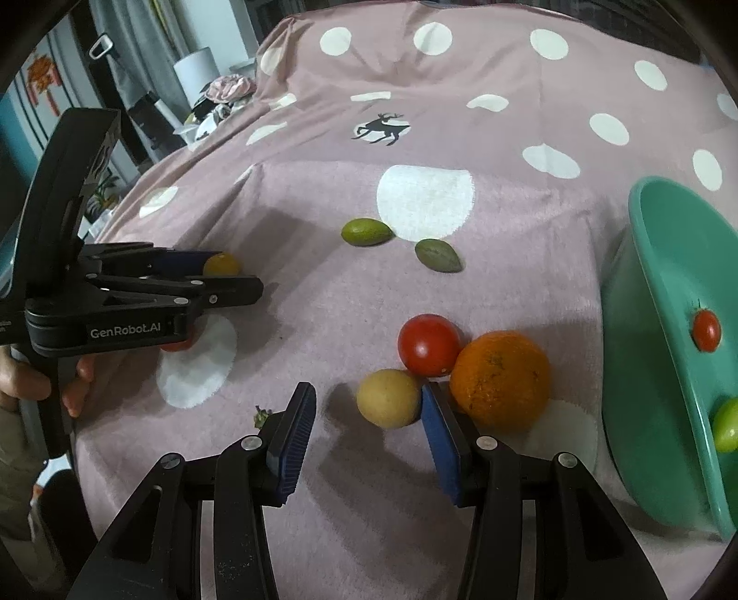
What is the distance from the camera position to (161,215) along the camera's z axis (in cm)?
28.6

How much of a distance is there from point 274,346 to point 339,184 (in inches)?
5.20

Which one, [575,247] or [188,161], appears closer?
[575,247]

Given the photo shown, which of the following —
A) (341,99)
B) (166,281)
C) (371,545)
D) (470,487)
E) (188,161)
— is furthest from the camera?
(341,99)

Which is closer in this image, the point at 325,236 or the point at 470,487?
the point at 470,487

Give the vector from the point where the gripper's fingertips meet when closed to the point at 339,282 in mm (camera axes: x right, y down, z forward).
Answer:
(-18, -57, 48)

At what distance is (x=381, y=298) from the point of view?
0.166 metres

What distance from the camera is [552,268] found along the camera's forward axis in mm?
129

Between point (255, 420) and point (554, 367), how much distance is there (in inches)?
5.89

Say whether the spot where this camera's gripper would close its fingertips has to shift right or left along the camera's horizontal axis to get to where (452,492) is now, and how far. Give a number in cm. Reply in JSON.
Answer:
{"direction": "right", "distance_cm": 2.4}

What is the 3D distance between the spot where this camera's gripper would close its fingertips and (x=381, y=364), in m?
0.020

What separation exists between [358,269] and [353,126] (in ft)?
0.813

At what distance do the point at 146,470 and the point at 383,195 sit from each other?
0.813 feet

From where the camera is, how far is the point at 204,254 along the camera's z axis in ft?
0.590

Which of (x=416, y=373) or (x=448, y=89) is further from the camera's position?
(x=448, y=89)

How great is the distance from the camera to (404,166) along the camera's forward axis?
18.6 cm

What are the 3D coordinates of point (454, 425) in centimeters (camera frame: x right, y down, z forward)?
(2.9, 3.6, 8.6)

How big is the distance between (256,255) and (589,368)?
219 mm

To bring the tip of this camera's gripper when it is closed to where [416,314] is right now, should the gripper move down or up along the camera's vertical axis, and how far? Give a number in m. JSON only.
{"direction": "up", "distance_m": 0.037}

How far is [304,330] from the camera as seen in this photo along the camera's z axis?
0.532 feet

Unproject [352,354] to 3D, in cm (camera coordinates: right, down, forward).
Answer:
(-0.7, 2.0, 15.0)

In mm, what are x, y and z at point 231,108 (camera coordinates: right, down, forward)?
(-330, -506, 500)

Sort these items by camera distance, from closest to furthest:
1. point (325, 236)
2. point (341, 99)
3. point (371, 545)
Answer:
point (371, 545) < point (325, 236) < point (341, 99)

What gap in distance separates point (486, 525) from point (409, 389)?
0.070 m

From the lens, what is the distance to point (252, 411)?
0.139 metres

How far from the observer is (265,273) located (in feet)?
0.626

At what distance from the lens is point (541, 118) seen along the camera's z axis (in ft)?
0.884
